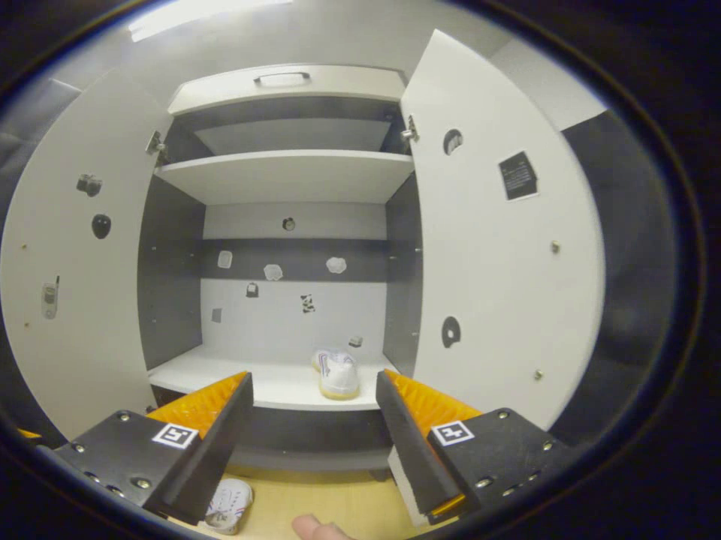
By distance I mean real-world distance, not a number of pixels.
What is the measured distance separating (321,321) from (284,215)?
0.338 metres

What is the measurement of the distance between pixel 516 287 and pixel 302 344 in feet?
1.804

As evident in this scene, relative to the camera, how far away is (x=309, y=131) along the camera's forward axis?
48.7 centimetres

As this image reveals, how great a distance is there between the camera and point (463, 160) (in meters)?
0.228

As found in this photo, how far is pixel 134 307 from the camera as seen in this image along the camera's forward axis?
0.263 m

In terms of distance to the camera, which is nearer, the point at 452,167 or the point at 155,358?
the point at 452,167

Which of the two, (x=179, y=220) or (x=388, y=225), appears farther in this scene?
(x=388, y=225)

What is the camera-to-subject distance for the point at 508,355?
163 millimetres

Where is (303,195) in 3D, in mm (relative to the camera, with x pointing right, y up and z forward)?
(-136, 214, 563)

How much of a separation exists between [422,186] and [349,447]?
0.615 meters

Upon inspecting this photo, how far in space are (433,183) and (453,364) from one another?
10.43 inches

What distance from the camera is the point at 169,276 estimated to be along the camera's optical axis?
39.3 cm

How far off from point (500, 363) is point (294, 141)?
654mm

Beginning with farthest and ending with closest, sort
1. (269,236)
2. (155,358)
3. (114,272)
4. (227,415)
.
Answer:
(269,236) > (155,358) > (114,272) > (227,415)

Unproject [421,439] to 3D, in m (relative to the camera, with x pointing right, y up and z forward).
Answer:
(0.029, -0.075, 0.072)

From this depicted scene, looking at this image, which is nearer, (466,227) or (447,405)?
(447,405)

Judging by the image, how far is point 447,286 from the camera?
283 mm

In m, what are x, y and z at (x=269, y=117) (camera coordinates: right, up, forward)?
(-0.178, 0.387, 0.401)

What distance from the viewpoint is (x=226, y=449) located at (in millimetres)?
65

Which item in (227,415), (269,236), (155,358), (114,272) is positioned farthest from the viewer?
(269,236)

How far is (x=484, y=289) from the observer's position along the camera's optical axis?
210mm

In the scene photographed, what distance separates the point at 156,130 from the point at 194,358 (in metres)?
0.573

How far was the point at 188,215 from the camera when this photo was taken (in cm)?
46.5
